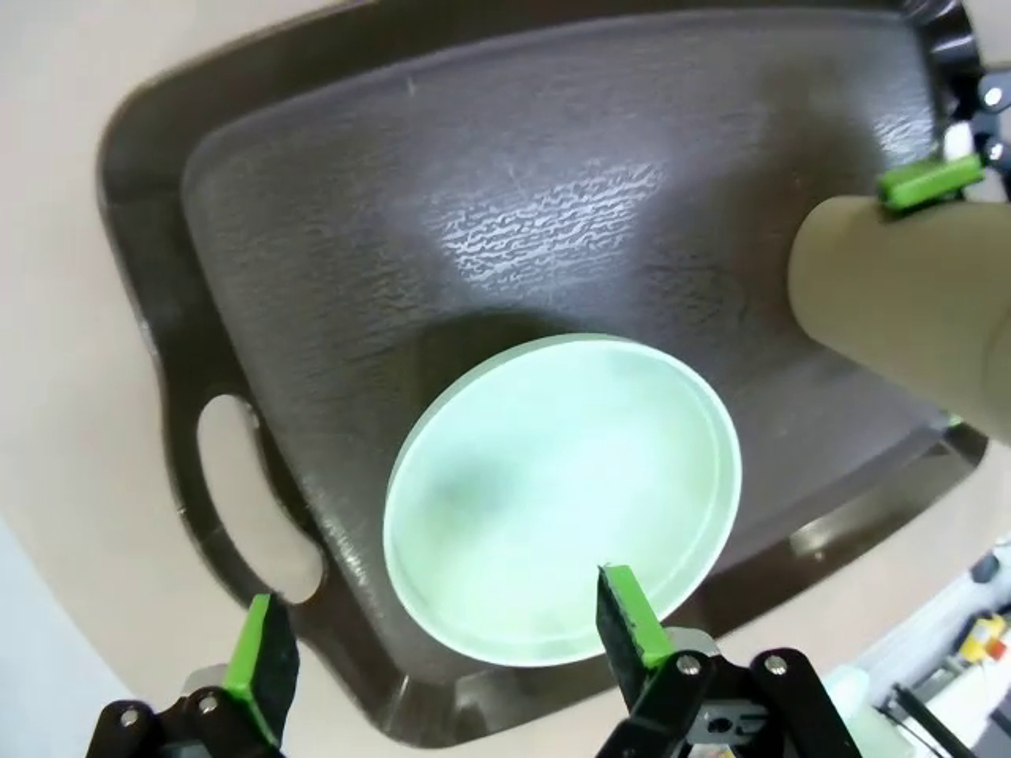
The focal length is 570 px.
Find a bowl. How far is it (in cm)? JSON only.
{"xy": [559, 498], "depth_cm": 20.6}
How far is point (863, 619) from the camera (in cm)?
32.6
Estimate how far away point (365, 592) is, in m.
0.221
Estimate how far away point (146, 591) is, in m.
0.207
